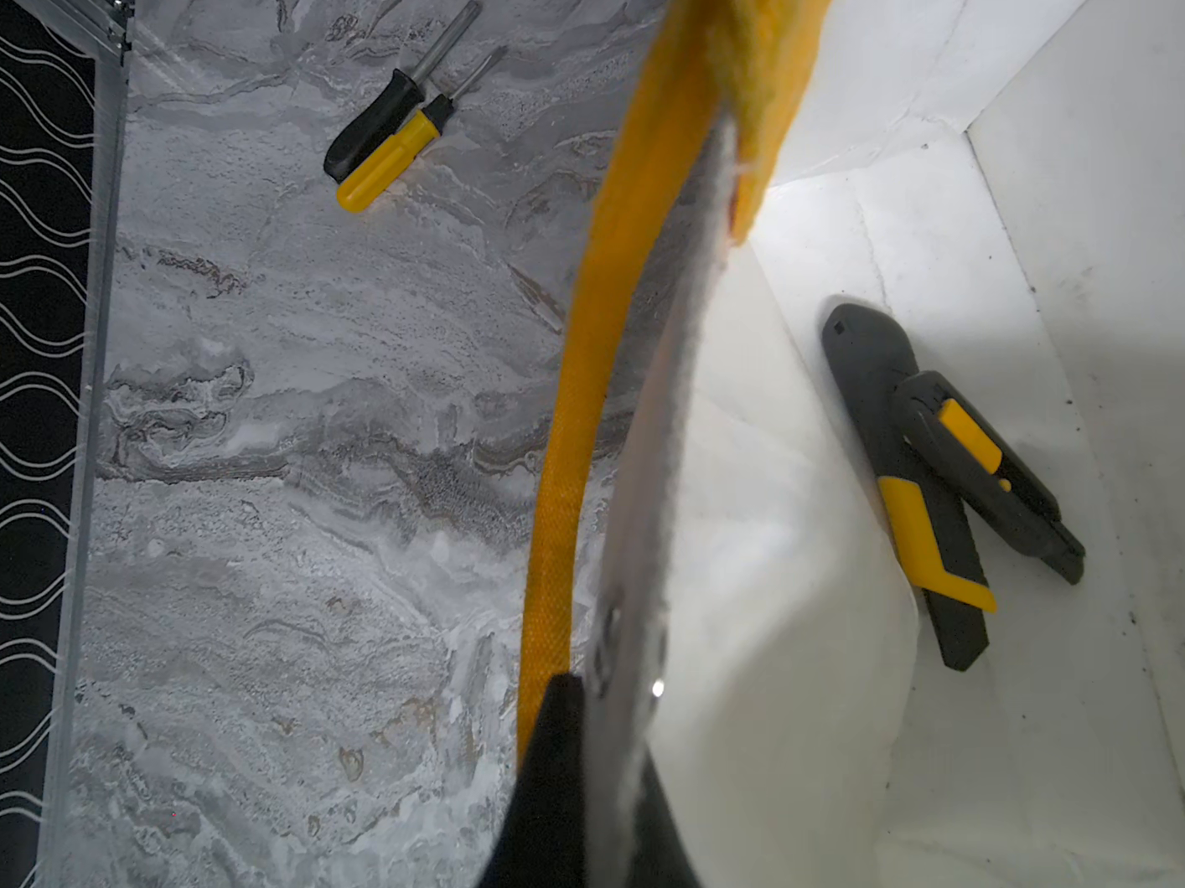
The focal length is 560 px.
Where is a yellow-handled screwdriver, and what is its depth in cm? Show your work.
Pixel: (401, 148)
Opposite edges: (342, 206), (504, 48)
Apparent size = sqrt((504 - 342)^2 + (206 - 48)^2) = 226 px
Actual size: about 14.1 cm
Distance = focal length * actual size / apparent size = 560 * 14.1 / 226 = 34.9 cm
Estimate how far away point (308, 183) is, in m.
0.37
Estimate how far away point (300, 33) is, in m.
0.40
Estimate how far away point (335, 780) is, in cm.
29.3
